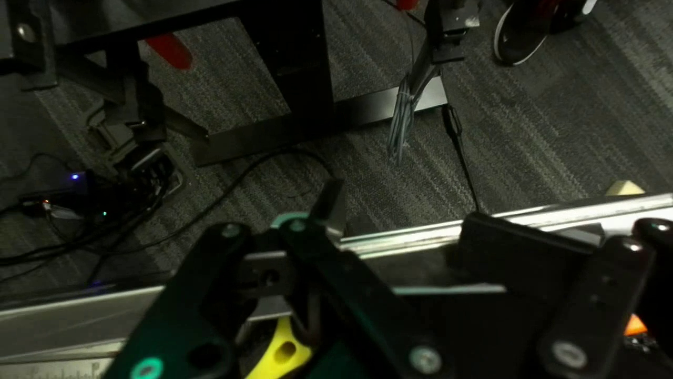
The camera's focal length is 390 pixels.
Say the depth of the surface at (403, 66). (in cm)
104.9 centimeters
